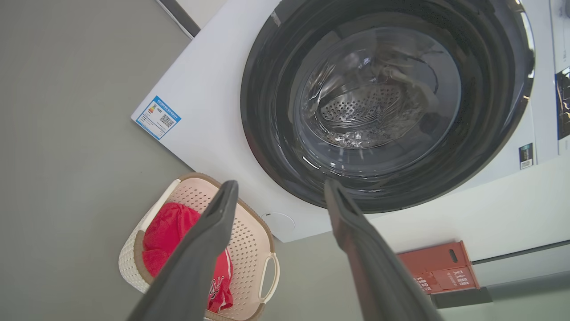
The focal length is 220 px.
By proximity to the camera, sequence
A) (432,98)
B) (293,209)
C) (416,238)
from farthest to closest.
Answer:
(416,238) > (293,209) > (432,98)

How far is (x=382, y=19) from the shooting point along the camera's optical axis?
32.6 cm

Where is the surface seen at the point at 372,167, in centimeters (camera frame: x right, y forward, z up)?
(20.7, 50.9, -3.1)

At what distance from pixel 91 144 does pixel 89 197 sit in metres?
0.12

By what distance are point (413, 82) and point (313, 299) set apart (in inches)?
30.41

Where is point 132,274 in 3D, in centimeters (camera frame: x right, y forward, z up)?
(-25.0, 35.3, -19.9)

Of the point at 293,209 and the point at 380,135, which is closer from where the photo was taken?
the point at 380,135

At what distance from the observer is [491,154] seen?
0.39 meters

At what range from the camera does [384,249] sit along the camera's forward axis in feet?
0.22

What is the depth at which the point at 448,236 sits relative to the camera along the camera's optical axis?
1.37 meters

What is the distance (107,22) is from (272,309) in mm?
956

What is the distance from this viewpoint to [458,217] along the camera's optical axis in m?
1.27

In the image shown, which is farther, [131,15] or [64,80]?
[131,15]

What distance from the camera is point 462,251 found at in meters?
1.35

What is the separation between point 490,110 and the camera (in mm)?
354

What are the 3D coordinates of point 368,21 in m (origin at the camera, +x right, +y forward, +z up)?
(0.131, 0.331, 0.203)

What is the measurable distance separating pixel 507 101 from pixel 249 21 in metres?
0.44

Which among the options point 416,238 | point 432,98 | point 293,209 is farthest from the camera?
point 416,238

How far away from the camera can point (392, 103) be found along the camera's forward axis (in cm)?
43.6

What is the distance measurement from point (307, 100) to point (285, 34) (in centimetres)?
13.4

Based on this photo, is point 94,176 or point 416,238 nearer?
point 94,176

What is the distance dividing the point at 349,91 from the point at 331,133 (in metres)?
0.10

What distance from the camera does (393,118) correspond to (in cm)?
45.3
